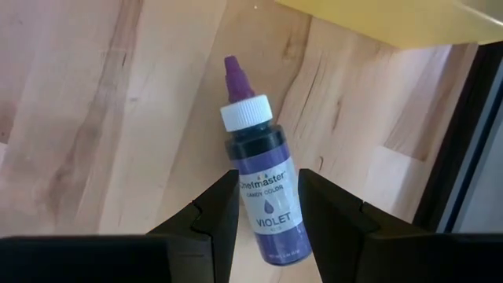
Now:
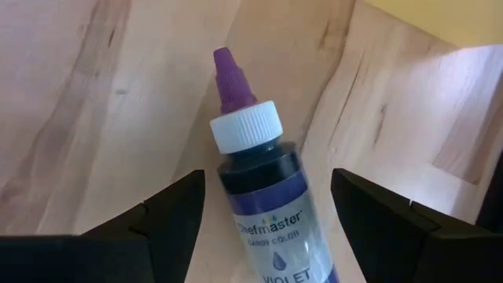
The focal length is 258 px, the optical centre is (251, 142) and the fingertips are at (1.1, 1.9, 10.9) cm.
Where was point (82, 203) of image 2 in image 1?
[110, 180]
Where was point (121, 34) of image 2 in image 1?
[131, 57]
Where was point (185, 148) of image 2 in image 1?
[184, 137]
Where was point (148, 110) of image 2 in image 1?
[154, 111]
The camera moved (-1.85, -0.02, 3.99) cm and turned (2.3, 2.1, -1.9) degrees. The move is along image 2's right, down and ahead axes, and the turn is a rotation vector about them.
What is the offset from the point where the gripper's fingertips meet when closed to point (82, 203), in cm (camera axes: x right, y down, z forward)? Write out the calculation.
Match in image 1: (110, 180)
Lens distortion: small
With the camera's turn undone = (110, 180) rotated by (-2.3, -2.1, 1.9) degrees = (95, 187)
Parallax in y = 187 - 203 = -16 px
Pixels from centre = 187 - 142 = 45 px
Depth = (focal length · move down - pixels from centre · move ahead) / parallax = (258 · (-0.02) - 45 · 3.99) / (-16) = (-5.16 - 179.55) / (-16) = -184.71 / (-16) = 11.5 cm
Right of the camera = (x - centre x) · depth / focal length = (82 - 251) · 11.5 / 258 = -7.5 cm
Down from the camera = (y - centre y) · depth / focal length = (203 - 142) · 11.5 / 258 = 2.7 cm
From the fingertips = (right, down, depth) - fingertips = (-7.5, 2.7, 11.5) - (1.1, 1.9, 10.9) = (-8.6, 0.8, 0.6) cm
Would closing now pinch that exact spot? no
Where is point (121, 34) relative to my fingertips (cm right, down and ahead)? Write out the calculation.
Match in image 1: (131, 57)
Lens distortion: small
With the camera's turn undone = (131, 57) rotated by (-2.3, -2.1, 1.9) degrees = (124, 63)
Parallax in y = 63 - 34 = 29 px
Pixels from centre = 63 - 142 = -79 px
Depth = (focal length · move down - pixels from centre · move ahead) / parallax = (258 · (-0.02) - (-79) · 3.99) / 29 = (-5.16 - (-315.21)) / 29 = 310.05 / 29 = 10.7 cm
Right of the camera = (x - centre x) · depth / focal length = (121 - 251) · 10.7 / 258 = -5.4 cm
Down from the camera = (y - centre y) · depth / focal length = (34 - 142) · 10.7 / 258 = -4.5 cm
From the fingertips = (right, down, depth) - fingertips = (-5.4, -4.5, 10.7) - (1.1, 1.9, 10.9) = (-6.5, -6.4, -0.2) cm
Would closing now pinch that exact spot? no
